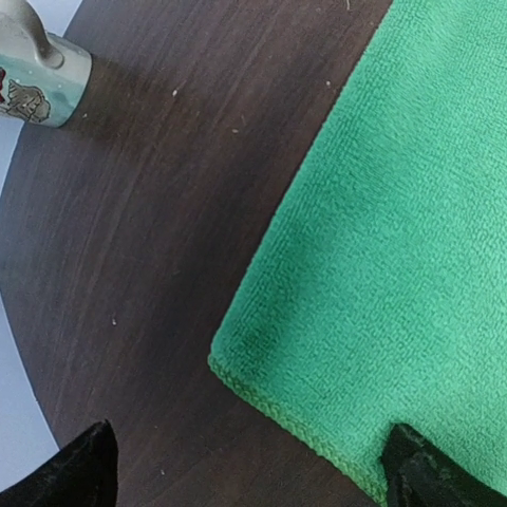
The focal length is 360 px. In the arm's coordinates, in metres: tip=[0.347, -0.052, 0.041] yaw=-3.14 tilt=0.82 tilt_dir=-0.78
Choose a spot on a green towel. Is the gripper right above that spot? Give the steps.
Green towel: at (406, 295)
Spot straight below the gripper: (290, 429)
Offset right in the picture: about 0.037 m
Offset up in the picture: about 0.045 m
Picture right, in the arm's axes = (cos(yaw), sin(yaw)) = (cos(-3.14), sin(-3.14)) = (-1.000, -0.002)
Picture up, in the arm's axes = (-sin(yaw), cos(yaw)) = (0.002, -1.000)
Move = offset right * picture right + offset up * picture up = 0.037 * (-1.000, -0.002) + 0.045 * (0.002, -1.000) = (-0.037, -0.045) m
Target = tip + move = (0.347, -0.052) + (-0.037, -0.045) = (0.310, -0.097) m
Length of the move = sqrt((-0.037)^2 + (-0.045)^2) = 0.058 m
Lined up (within 0.02 m)? 0.058 >= 0.02, so no
